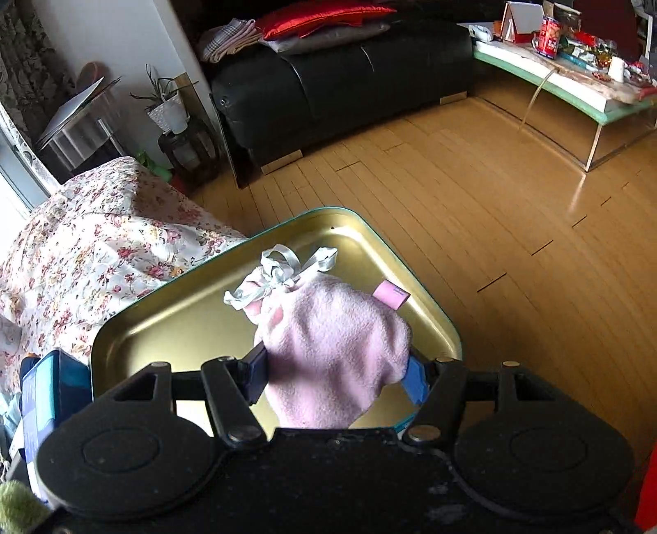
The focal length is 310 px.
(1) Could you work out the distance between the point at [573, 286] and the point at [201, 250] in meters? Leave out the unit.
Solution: 0.791
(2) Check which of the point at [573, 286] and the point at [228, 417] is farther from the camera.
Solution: point at [573, 286]
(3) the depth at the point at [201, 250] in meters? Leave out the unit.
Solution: 0.402
